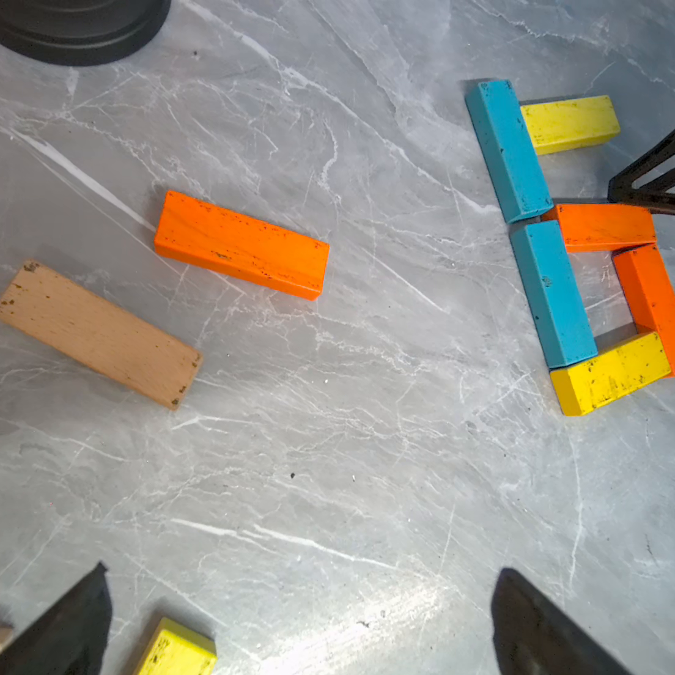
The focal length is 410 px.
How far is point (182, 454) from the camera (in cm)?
20.2
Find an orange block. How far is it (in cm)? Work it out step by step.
Location: (205, 235)
Edges: (160, 221), (325, 270)
Apparent size = √((325 − 160)² + (270 − 221)²) = 172 px
Physical size ≈ 8.7 cm
Distance = focal length × physical size / apparent size = 410 × 8.7 / 172 = 20.7 cm
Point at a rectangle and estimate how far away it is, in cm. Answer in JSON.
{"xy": [46, 307], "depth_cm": 18.5}
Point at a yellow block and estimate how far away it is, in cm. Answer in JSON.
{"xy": [605, 378], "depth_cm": 26.7}
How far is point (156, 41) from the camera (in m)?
0.231
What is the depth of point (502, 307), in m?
0.270
